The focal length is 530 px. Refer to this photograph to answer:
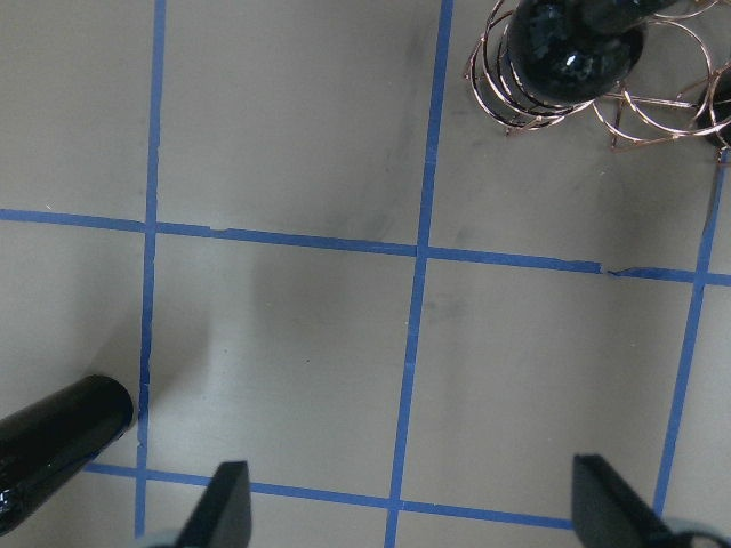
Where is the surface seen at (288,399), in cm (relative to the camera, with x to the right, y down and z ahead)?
(-7.8, 11.9, 48.8)

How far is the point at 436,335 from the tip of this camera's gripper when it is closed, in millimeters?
315

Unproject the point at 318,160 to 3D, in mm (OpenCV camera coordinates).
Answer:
(-47, -96, 457)

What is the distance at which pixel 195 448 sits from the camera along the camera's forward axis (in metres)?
0.501

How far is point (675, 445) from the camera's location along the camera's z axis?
46.9 cm

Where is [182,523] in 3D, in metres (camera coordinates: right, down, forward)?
(-0.185, 0.246, 0.513)

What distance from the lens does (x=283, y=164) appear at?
460mm

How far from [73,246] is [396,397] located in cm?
32.7

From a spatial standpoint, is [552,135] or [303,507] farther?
[303,507]

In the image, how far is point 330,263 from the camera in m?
0.469

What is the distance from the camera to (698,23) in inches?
16.58

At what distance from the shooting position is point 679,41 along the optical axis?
423mm

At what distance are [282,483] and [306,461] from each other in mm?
33

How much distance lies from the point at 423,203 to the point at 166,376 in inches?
11.27

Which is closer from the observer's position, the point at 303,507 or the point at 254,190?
the point at 254,190

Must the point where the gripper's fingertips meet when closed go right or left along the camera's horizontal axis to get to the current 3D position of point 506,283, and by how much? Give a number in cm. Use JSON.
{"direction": "right", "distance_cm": 10.6}

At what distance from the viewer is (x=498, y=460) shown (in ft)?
1.582

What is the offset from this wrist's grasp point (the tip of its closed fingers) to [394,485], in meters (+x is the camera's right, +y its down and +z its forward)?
(0.010, 0.141, 0.333)

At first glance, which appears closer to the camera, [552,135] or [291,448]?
[552,135]

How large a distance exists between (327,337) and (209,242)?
5.34 inches

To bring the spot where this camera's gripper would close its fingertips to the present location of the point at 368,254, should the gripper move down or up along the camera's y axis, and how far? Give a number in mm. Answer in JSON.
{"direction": "up", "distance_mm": 75}

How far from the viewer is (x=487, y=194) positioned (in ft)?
1.481

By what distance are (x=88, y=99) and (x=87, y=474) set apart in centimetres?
35.4

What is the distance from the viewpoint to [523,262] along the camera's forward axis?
0.457 meters

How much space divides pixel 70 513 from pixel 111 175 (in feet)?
1.103
